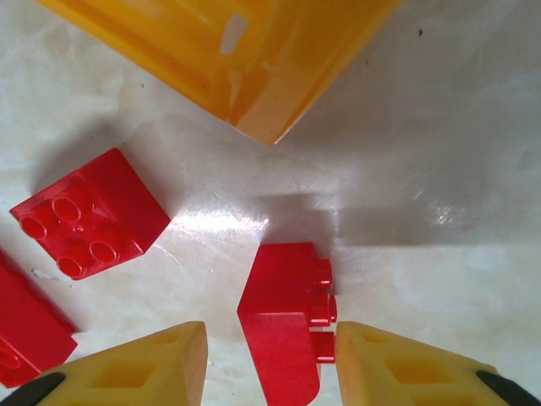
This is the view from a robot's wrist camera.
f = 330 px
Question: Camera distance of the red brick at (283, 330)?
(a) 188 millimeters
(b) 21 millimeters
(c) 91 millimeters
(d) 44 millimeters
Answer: (c) 91 millimeters

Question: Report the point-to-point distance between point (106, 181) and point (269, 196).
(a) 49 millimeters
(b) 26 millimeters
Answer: (a) 49 millimeters

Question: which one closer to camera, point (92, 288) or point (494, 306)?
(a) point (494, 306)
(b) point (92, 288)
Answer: (a) point (494, 306)

